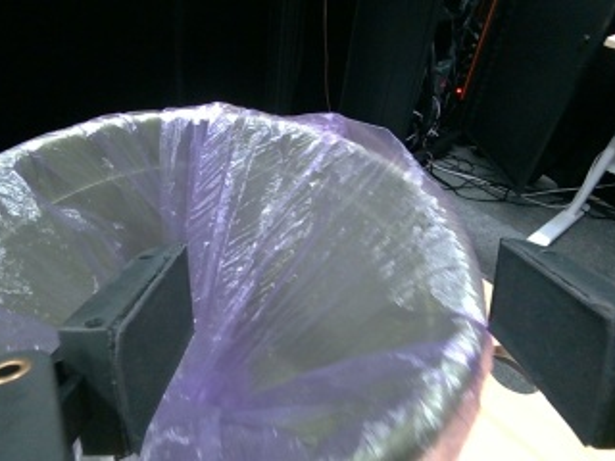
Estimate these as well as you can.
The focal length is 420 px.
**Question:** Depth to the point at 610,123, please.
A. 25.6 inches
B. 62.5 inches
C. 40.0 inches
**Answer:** B.

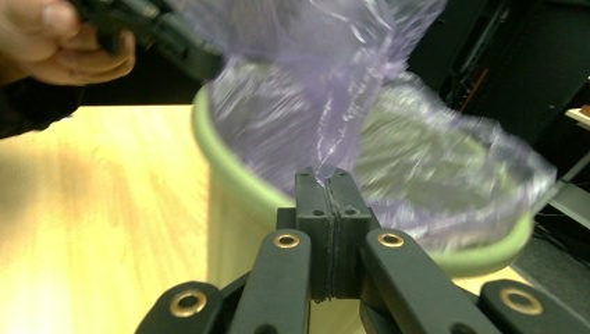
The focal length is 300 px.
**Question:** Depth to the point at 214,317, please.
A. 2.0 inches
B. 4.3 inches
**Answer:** A.

